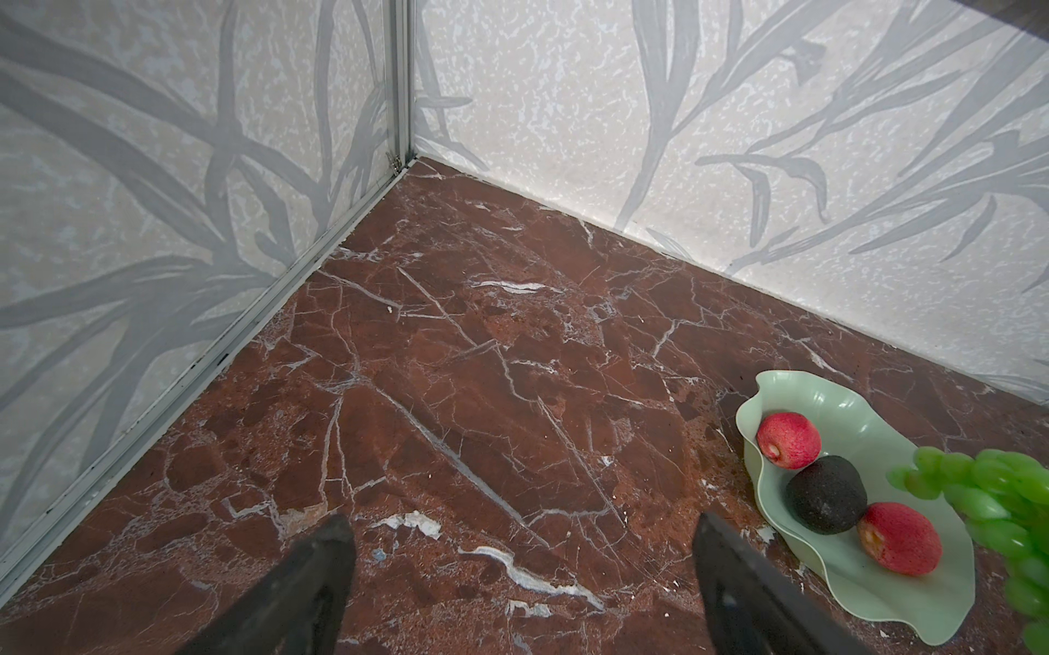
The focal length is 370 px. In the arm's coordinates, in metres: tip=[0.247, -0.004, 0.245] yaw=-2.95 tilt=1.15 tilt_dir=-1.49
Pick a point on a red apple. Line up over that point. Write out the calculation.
Red apple: pixel (788, 435)
Spot straight below the gripper: (441, 606)
Error right in the picture ~ 0.336 m
Error up in the picture ~ 0.135 m
Picture right, in the arm's axes = (cos(yaw), sin(yaw)) = (cos(-2.95), sin(-2.95)) = (-0.982, -0.190)
Picture up, in the arm's axes = (-sin(yaw), cos(yaw)) = (0.190, -0.982)
Move = error right * picture right + error up * picture up = 0.336 * (-0.982, -0.190) + 0.135 * (0.190, -0.982) = (-0.304, -0.196) m
New position = tip + move = (0.247, -0.004) + (-0.304, -0.196) = (-0.057, -0.200) m
Length of the move = sqrt((-0.304)**2 + (-0.196)**2) = 0.362 m
Lined up to begin with (within 0.02 m)? 0.362 >= 0.02, so no
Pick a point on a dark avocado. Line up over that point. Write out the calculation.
Dark avocado: pixel (825, 489)
Spot straight below the gripper: (441, 606)
Error right in the picture ~ 0.349 m
Error up in the picture ~ 0.083 m
Picture right, in the arm's axes = (cos(yaw), sin(yaw)) = (cos(-2.95), sin(-2.95)) = (-0.982, -0.190)
Picture up, in the arm's axes = (-sin(yaw), cos(yaw)) = (0.190, -0.982)
Move = error right * picture right + error up * picture up = 0.349 * (-0.982, -0.190) + 0.083 * (0.190, -0.982) = (-0.327, -0.148) m
New position = tip + move = (0.247, -0.004) + (-0.327, -0.148) = (-0.080, -0.152) m
Length of the move = sqrt((-0.327)**2 + (-0.148)**2) = 0.359 m
Lined up to begin with (within 0.02 m)? 0.359 >= 0.02, so no
